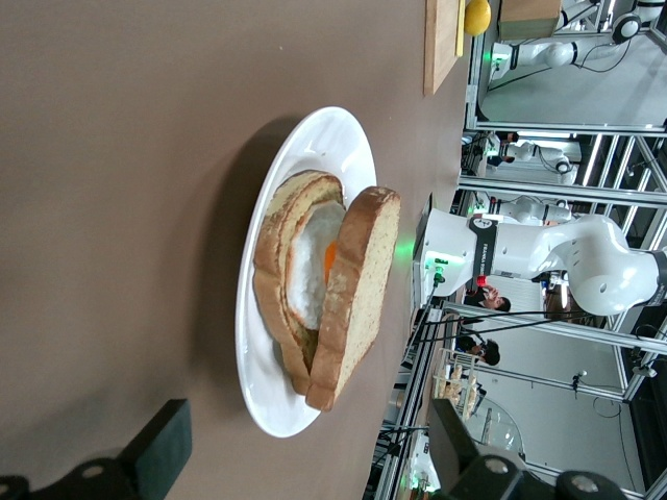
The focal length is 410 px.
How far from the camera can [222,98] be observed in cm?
20.4

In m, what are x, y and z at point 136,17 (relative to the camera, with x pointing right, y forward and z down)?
(-0.076, 0.151, -0.090)

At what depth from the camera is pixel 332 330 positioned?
0.250 m

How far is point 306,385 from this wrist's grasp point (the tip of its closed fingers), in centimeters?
12.0

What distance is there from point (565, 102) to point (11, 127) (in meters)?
2.533

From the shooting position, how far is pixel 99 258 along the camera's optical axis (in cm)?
15.1

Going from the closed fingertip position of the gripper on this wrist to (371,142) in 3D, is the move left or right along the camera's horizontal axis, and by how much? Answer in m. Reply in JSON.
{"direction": "right", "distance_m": 0.048}

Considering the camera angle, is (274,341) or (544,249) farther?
(544,249)

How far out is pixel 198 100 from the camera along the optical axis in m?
0.188

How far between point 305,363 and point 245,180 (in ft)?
0.420

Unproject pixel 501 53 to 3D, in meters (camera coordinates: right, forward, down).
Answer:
(0.923, 2.241, -1.126)

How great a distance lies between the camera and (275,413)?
0.253m

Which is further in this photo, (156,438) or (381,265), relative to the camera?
(381,265)

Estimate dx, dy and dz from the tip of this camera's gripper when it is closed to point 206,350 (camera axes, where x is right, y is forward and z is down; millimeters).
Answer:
(-61, 56, -10)

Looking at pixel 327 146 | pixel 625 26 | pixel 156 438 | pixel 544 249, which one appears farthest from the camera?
pixel 625 26

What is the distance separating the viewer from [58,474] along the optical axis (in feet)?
0.484

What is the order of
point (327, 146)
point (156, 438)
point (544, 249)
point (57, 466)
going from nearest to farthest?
point (156, 438) → point (57, 466) → point (327, 146) → point (544, 249)

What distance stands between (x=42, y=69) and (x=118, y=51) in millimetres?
30

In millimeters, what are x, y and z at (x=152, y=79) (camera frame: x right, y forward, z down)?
(-75, 162, -71)

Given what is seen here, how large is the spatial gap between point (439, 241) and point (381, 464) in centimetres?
83.9

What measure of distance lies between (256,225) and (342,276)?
7.3 centimetres

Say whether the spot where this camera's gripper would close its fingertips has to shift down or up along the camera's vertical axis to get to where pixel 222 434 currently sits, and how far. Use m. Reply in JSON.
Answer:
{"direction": "down", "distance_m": 0.048}

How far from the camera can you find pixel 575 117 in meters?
2.034

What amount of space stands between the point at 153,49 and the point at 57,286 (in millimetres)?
99

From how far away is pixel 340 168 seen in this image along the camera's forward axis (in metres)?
0.309

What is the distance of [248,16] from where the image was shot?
214mm

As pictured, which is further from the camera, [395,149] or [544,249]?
[544,249]
